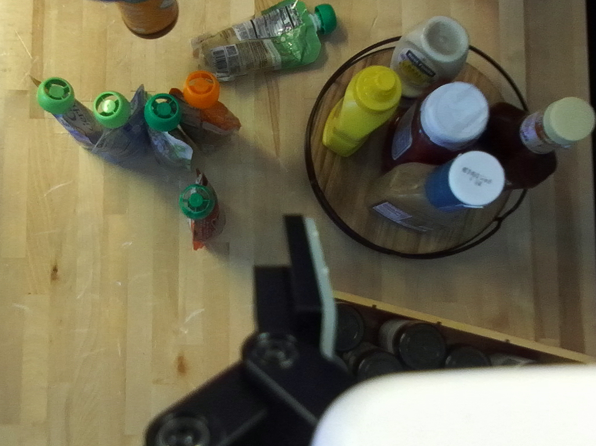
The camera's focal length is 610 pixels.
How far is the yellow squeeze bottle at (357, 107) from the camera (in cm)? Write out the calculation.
Actual size ~ 4.3 cm
Opposite edges: (343, 98), (382, 123)
Apparent size = sqrt((382 - 343)**2 + (123 - 98)**2) = 46 px
Depth = focal length * actual size / apparent size = 610 * 4.3 / 46 = 57.0 cm
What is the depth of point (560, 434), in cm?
7.9
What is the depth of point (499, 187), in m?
0.445
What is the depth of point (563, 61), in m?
0.699
